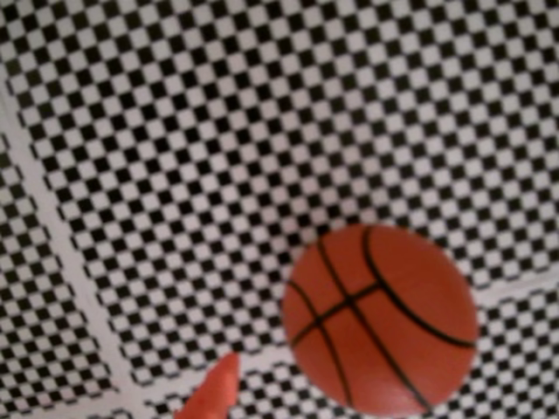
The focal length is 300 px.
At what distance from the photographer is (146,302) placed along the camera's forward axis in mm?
153

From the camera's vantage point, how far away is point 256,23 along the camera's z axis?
13.1 cm

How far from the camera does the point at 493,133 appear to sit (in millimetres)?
140

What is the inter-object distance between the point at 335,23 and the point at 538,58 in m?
0.093

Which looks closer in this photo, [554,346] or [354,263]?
[354,263]

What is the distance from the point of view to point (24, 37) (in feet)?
0.426

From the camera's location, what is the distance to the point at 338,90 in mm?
137

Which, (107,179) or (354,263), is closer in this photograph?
(354,263)

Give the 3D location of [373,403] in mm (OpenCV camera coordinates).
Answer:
(30, 60, 96)

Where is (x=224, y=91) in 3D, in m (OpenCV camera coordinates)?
(-0.024, -0.055, 0.137)

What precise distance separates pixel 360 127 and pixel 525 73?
0.078 meters

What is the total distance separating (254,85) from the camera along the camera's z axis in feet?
0.447

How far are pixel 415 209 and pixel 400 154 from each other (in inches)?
1.09

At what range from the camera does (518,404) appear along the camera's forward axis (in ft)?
0.538

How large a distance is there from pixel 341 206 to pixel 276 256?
4.0 cm

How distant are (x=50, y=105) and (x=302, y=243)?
13.1 cm

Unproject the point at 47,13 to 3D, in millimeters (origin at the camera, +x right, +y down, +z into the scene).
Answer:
(-100, -88, 129)

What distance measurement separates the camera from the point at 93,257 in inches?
5.85

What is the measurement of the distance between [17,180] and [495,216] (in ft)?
0.750

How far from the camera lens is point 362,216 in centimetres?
14.7
